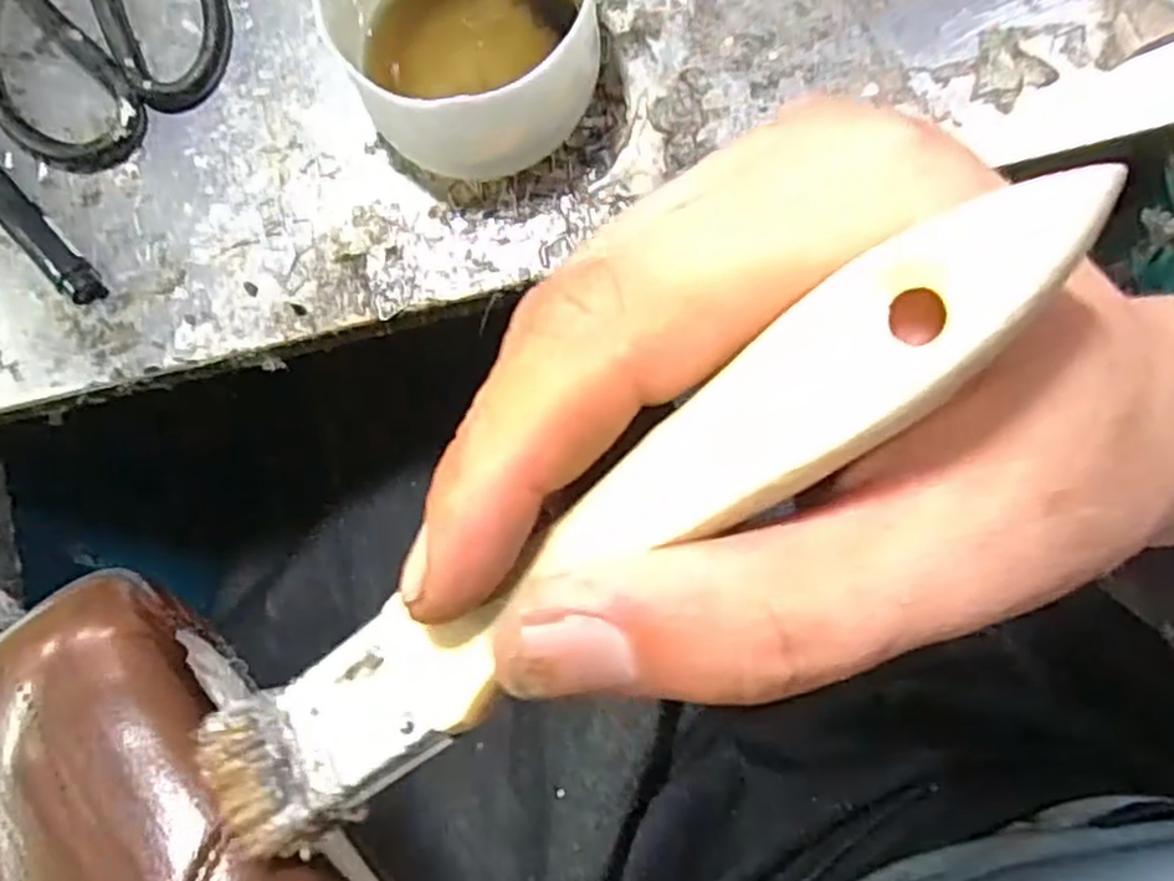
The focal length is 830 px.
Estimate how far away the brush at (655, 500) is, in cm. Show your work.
Opposite edges: (216, 818), (1123, 170)
Physical span parallel to the image plane ≈ 15.3 cm
Span in the image = √((1123 - 216)² + (818 - 170)²) = 1115 px
Depth = focal length × physical span / span in the image = 830 × 15.3 / 1115 = 11.4 cm
